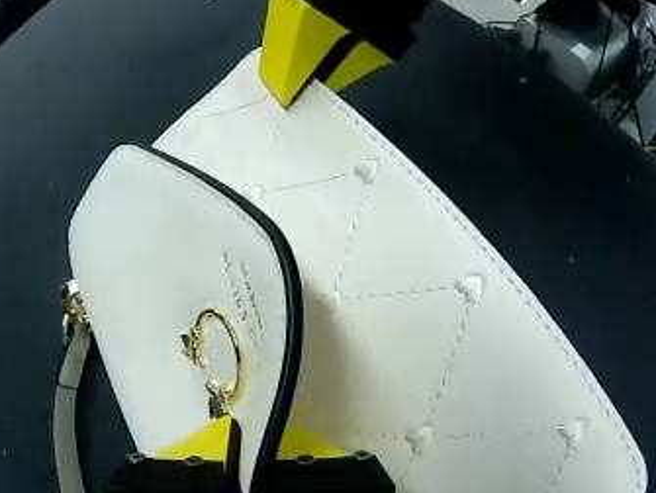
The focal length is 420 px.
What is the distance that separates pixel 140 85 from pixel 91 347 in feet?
0.600

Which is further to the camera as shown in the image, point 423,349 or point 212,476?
point 423,349

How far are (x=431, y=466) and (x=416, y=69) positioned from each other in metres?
0.190

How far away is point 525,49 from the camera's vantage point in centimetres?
84.1

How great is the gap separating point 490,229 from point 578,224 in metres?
0.043

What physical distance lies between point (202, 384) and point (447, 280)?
3.09 inches

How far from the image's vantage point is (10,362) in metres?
0.181

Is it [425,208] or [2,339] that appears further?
[2,339]

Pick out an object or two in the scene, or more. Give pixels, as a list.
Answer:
- gold clasp (208, 349)

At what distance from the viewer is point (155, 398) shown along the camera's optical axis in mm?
128

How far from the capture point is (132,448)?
0.150m

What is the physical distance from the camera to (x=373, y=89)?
207 mm

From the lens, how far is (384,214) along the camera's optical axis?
0.382 ft

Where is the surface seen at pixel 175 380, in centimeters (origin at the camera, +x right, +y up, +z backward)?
(-4.9, -4.4, -12.5)

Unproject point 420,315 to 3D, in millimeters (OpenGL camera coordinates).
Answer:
(25, -18, -106)

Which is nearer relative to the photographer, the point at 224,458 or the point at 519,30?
the point at 224,458

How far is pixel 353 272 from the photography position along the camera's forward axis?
0.114 metres

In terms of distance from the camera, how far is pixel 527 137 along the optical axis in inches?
7.08
